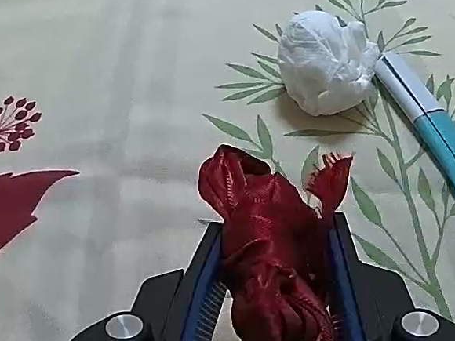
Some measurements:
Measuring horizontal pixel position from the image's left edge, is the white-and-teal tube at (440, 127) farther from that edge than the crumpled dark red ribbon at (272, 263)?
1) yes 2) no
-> 1)
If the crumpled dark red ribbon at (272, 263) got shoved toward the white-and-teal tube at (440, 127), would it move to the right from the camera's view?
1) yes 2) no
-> 1)
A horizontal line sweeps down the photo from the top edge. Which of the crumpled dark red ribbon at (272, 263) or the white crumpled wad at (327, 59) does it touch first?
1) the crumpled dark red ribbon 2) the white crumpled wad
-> 2)
